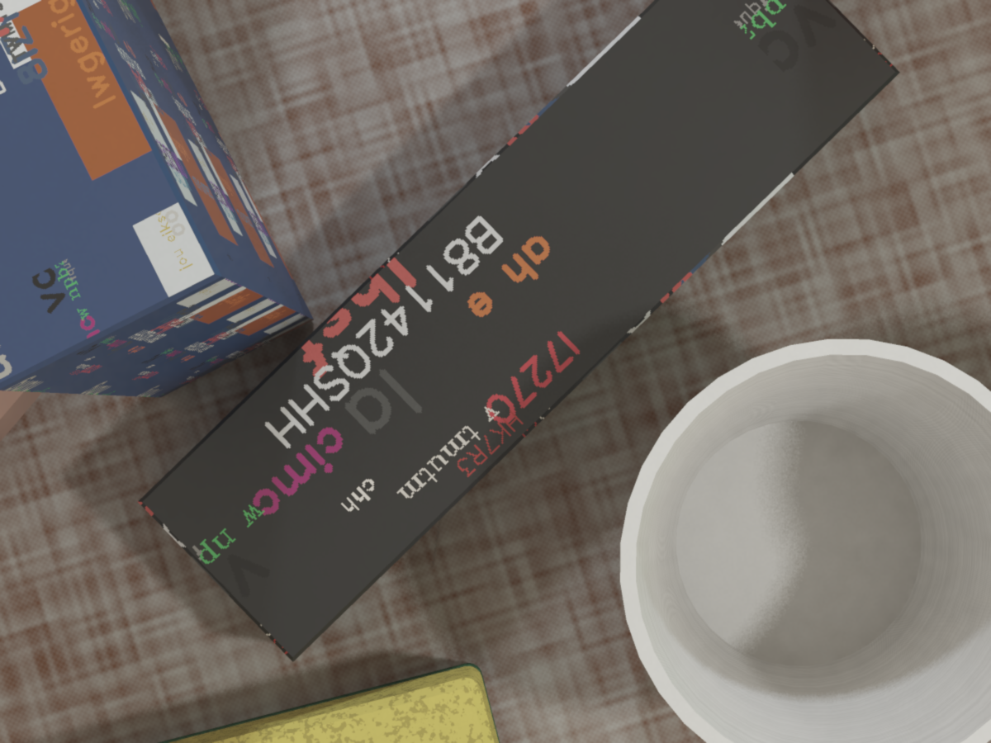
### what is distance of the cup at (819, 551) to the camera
557 mm, roughly.

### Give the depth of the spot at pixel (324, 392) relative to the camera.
It's 528 mm away.

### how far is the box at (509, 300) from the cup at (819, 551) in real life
Roughly 94 mm.

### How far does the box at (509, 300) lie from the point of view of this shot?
528 mm or so.

